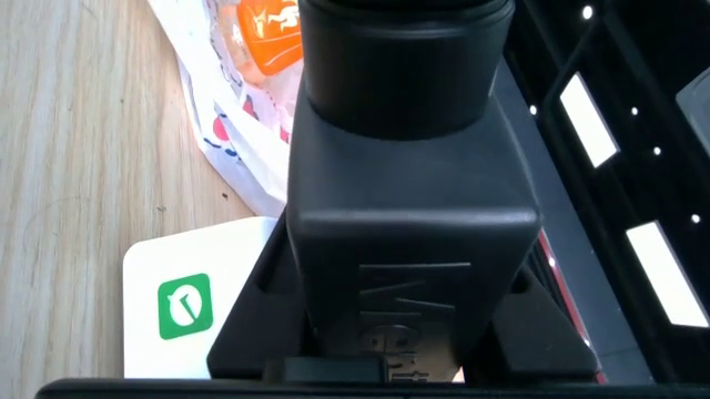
Query: which is deeper pixel [250, 197] or pixel [115, 153]
Reply in plain English.
Result: I think pixel [250, 197].
Query: ok so pixel [513, 329] and pixel [82, 258], which one is further away from the camera in this shot
Reply in plain English.
Result: Pixel [82, 258] is further.
Query: Does pixel [432, 328] lie farther from the camera than pixel [36, 211]?
Result: no
Query: What's the length of the vector from pixel [250, 197] to pixel [432, 328] (cm)? Reply in plain English.
Result: Roughly 20.3 cm in a straight line.
